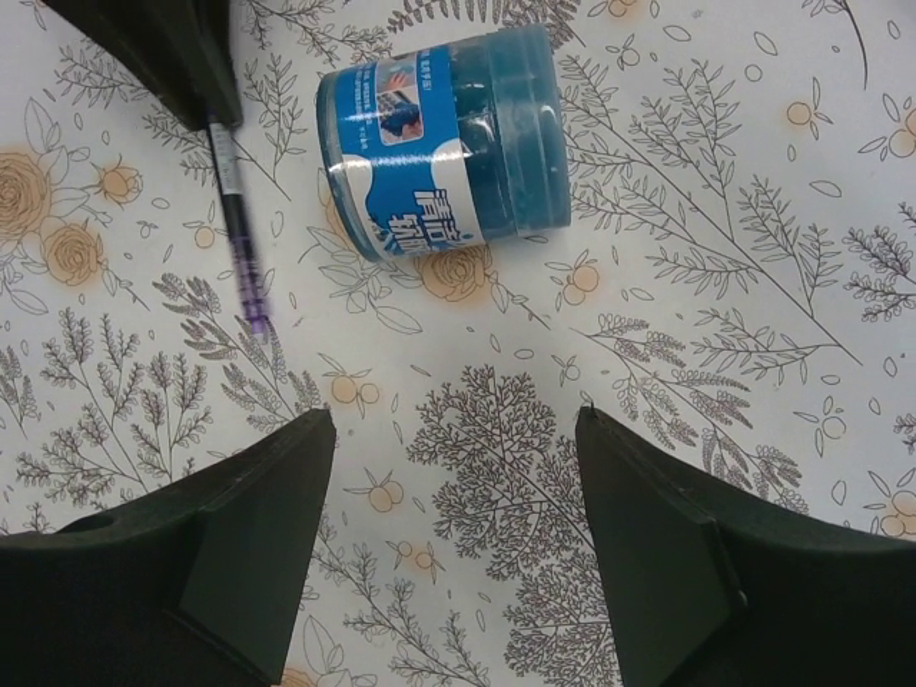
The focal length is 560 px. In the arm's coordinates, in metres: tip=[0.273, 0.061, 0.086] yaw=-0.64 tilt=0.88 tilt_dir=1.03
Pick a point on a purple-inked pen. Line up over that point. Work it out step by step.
Purple-inked pen: at (221, 139)
Going straight down, the gripper lands at: (480, 398)
Error right in the image ≈ -0.106 m
Error up in the image ≈ 0.106 m
Image right, in the arm's axes = (cos(yaw), sin(yaw)) = (cos(-0.64), sin(-0.64)) = (0.802, -0.597)
Image up, in the arm's axes = (-sin(yaw), cos(yaw)) = (0.597, 0.802)
Move = error right × image right + error up × image up = -0.106 × (0.802, -0.597) + 0.106 × (0.597, 0.802) = (-0.022, 0.148) m
Target = tip + move = (0.273, 0.061) + (-0.022, 0.148) = (0.251, 0.209) m
Length of the move = √((-0.022)² + 0.148²) = 0.150 m
Lined up to begin with (within 0.02 m)? 0.150 ≥ 0.02, so no
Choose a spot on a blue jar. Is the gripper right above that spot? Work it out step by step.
Blue jar: at (444, 143)
Going straight down, the gripper lands at: (480, 398)
Error right in the image ≈ -0.004 m
Error up in the image ≈ 0.078 m
Image right, in the arm's axes = (cos(yaw), sin(yaw)) = (cos(-0.64), sin(-0.64)) = (0.802, -0.597)
Image up, in the arm's axes = (-sin(yaw), cos(yaw)) = (0.597, 0.802)
Move = error right × image right + error up × image up = -0.004 × (0.802, -0.597) + 0.078 × (0.597, 0.802) = (0.043, 0.065) m
Target = tip + move = (0.273, 0.061) + (0.043, 0.065) = (0.316, 0.126) m
Length of the move = √(0.043² + 0.065²) = 0.078 m
Lined up (within 0.02 m)? 0.078 ≥ 0.02, so no
